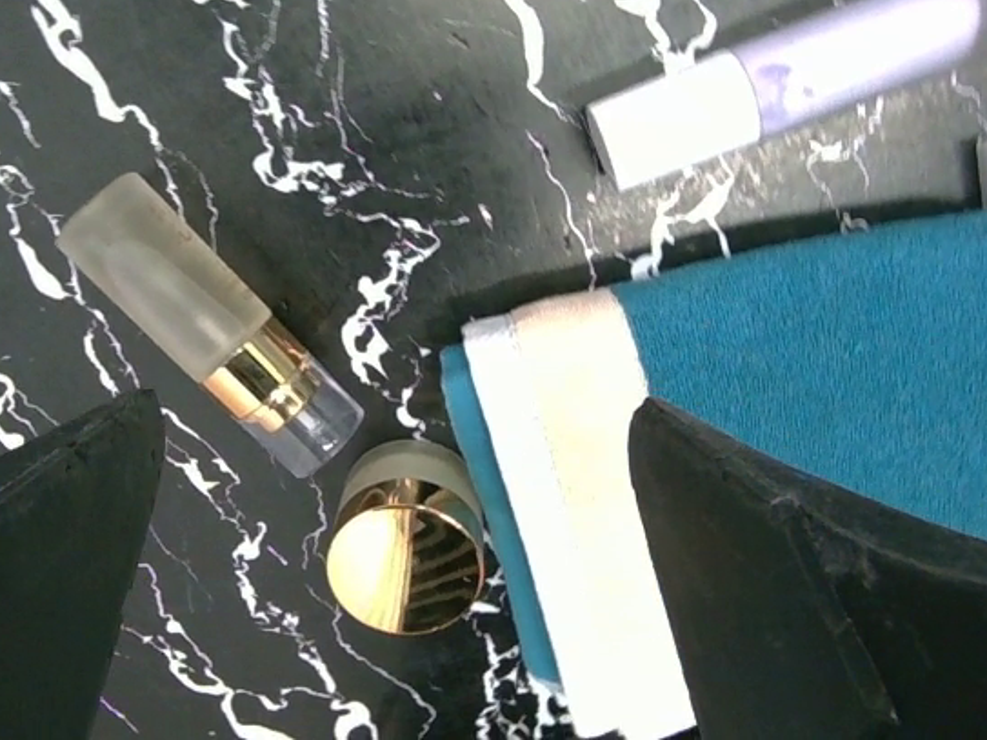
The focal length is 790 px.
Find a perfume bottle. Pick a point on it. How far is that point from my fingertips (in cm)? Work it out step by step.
Where the fingertips would meet: at (393, 404), depth ≈ 14.9 cm
Perfume bottle: at (128, 240), depth ≈ 25.8 cm
Forward = object depth - fingertip depth = 25.8 - 14.9 = 10.9 cm
Right of the fingertips ≈ -8.9 cm
Down from the fingertips ≈ -4.1 cm
Total distance = √(forward² + right² + down²) = √(10.9² + (-8.9)² + (-4.1)²) = 14.7 cm
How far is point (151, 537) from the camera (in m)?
0.332
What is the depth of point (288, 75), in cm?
26.7
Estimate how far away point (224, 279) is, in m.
0.272
